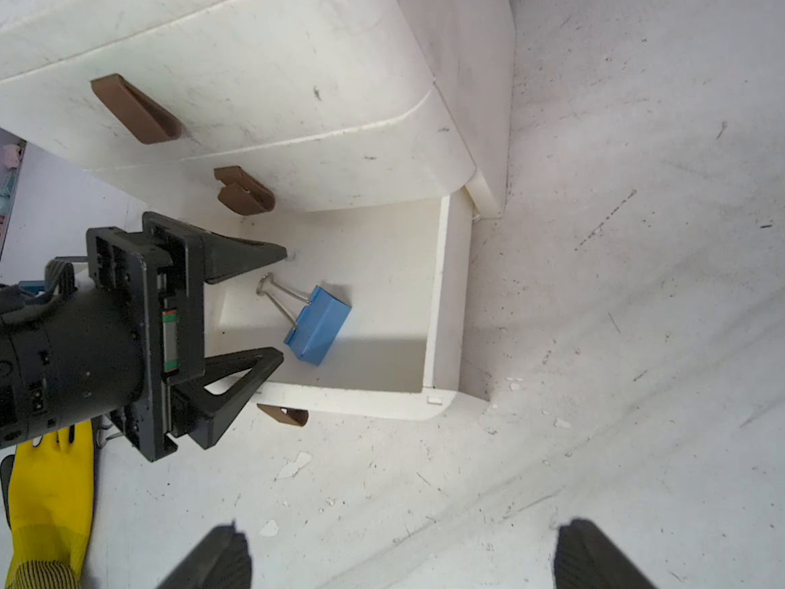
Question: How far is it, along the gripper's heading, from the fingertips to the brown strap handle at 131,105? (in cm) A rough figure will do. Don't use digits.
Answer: fifteen centimetres

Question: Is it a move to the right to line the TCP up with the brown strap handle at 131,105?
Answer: nope

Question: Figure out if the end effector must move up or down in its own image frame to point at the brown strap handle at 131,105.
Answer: up

